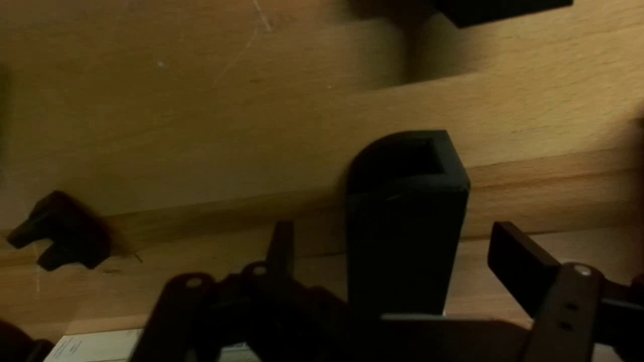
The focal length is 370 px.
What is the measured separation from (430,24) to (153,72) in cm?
11.3

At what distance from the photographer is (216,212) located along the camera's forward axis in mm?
197

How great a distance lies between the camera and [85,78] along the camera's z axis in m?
0.158

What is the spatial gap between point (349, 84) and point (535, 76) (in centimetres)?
7.4

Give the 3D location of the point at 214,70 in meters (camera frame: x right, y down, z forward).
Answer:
(-0.045, -0.047, 0.153)

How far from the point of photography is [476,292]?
0.225 meters

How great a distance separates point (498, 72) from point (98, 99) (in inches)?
6.69

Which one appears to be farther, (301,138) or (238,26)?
(301,138)

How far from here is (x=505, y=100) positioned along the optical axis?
0.505 feet

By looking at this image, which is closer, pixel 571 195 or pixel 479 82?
pixel 479 82

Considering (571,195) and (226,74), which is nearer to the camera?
(226,74)

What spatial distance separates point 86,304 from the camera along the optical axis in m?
0.249

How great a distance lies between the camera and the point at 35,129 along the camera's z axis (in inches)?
6.82

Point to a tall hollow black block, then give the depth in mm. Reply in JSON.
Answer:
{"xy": [402, 242], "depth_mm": 159}

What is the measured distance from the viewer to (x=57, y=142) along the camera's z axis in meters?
0.176

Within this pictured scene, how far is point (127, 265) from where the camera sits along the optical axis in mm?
224

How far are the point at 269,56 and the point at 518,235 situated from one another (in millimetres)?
120

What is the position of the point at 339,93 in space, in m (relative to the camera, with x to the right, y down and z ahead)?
(0.007, -0.037, 0.155)
